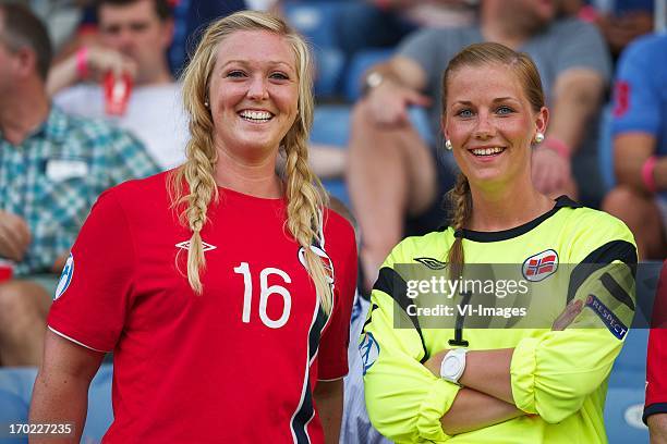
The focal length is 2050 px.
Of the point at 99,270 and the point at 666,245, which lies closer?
the point at 99,270

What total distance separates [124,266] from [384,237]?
14.5 ft

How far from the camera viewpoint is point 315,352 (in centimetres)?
409

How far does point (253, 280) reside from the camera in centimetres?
390

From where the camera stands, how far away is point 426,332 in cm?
411

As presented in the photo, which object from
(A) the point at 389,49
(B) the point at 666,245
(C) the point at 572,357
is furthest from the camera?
(A) the point at 389,49

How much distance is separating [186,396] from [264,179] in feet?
2.05

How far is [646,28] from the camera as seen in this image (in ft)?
30.2

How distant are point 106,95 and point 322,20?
4.30 ft

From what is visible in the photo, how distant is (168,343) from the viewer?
12.6ft

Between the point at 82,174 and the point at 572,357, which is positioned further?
the point at 82,174

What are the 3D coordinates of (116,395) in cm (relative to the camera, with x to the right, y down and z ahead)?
(-42, 34, 397)

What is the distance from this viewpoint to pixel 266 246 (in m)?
4.02

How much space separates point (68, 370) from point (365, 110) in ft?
15.2

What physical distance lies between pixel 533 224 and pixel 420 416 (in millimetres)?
478

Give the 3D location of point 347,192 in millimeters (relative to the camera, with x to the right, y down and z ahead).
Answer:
(58, -128, 8773)

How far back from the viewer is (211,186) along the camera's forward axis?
161 inches

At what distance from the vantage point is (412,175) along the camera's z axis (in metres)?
8.50

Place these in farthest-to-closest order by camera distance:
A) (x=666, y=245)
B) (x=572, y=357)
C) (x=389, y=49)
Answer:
(x=389, y=49)
(x=666, y=245)
(x=572, y=357)

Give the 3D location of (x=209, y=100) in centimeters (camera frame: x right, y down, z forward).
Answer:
(-25, -25, 423)

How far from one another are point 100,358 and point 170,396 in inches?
14.2

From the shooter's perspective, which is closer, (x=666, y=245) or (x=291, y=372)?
(x=291, y=372)

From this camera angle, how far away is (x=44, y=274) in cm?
757
